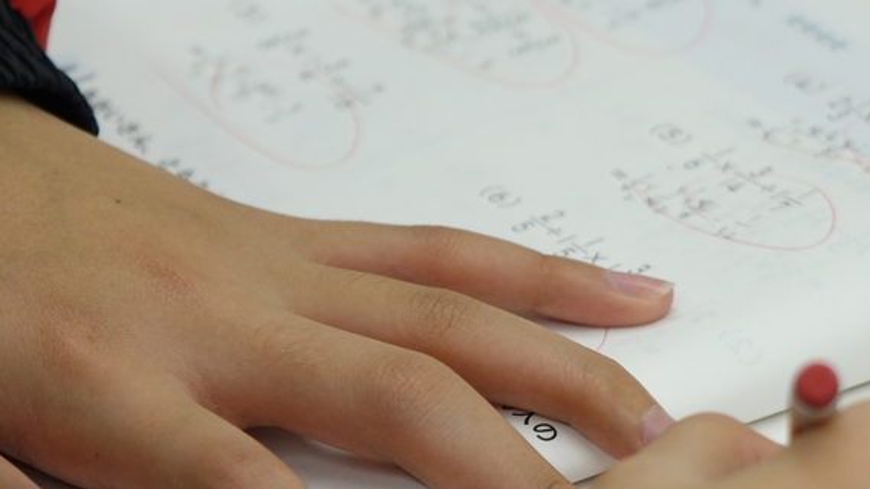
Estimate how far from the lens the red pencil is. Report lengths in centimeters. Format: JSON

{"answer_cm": 32.5}

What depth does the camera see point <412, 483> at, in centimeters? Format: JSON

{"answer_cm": 45.5}

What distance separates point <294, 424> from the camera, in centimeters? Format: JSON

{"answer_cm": 45.8}

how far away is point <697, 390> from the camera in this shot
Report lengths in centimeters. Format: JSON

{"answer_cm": 47.9}

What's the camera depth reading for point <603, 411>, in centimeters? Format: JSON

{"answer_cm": 45.9}

